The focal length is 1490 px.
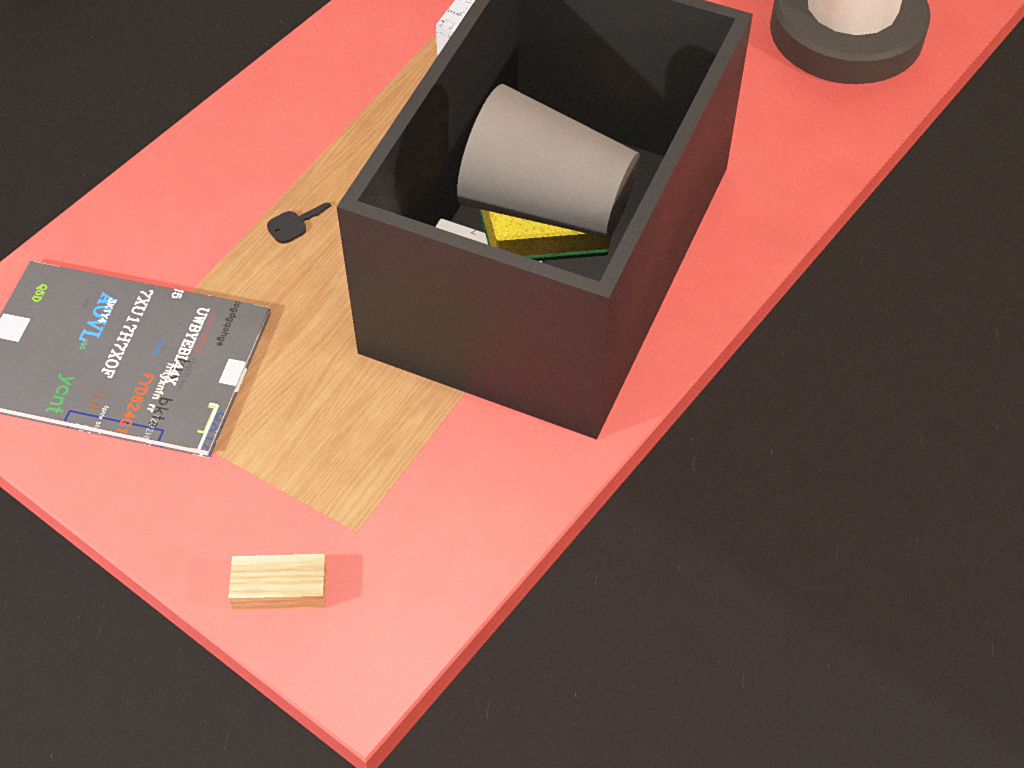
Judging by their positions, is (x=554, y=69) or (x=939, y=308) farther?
(x=939, y=308)

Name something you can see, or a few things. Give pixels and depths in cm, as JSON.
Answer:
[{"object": "book", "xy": [124, 357], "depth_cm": 114.7}, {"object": "key", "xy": [292, 224], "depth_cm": 123.2}]

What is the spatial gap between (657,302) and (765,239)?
4.97 inches

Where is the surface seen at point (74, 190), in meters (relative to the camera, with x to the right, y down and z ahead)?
(-0.632, -0.279, 2.156)

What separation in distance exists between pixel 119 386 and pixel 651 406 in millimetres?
403

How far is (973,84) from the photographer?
7.479ft

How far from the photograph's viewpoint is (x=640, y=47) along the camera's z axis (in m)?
1.19

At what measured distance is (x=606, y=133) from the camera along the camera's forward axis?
1284mm

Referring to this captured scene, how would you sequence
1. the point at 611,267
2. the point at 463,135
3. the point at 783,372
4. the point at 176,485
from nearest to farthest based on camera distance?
the point at 611,267 → the point at 176,485 → the point at 463,135 → the point at 783,372

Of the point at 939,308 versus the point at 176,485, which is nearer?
the point at 176,485

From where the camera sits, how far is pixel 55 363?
114.4cm

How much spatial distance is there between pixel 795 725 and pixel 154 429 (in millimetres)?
896

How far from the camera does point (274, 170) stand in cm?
127.3

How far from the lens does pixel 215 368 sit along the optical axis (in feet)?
3.74

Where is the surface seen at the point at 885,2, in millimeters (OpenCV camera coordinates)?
(323, -330, 1293)

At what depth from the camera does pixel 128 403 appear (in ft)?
3.68

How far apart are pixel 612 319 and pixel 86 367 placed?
0.41 metres

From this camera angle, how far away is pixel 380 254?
1.04 metres
